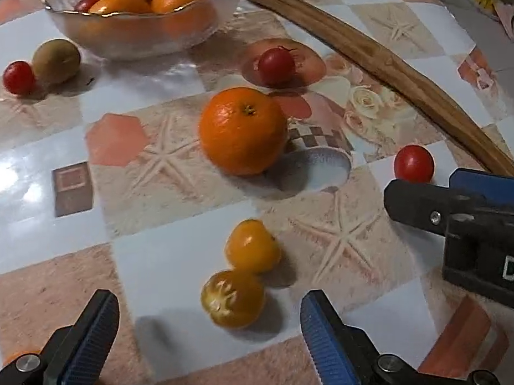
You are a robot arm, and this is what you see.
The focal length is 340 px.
Operator: Measuring how far the red tomato at (413, 164) is from the yellow tomato at (231, 296), with the tape's end hooked on the red tomato at (413, 164), which way does the tape run across the photo: left or right?
Options: right | left
Robot: left
Operator: For someone behind the camera facing the same way, is the red tomato at (413, 164) on their right-hand side?
Options: no | yes
Robot: yes
